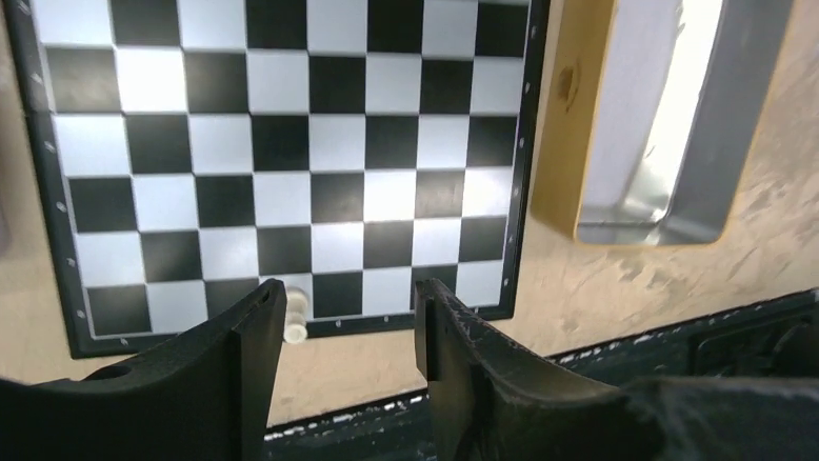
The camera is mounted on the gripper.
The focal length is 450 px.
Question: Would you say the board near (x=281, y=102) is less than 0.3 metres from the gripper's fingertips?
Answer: yes

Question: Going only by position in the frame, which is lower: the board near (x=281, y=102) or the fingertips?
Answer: the fingertips

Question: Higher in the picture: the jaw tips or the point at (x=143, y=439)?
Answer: the jaw tips

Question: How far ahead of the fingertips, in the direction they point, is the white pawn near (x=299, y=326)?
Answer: 0.039 metres

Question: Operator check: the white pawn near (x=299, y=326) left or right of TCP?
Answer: left

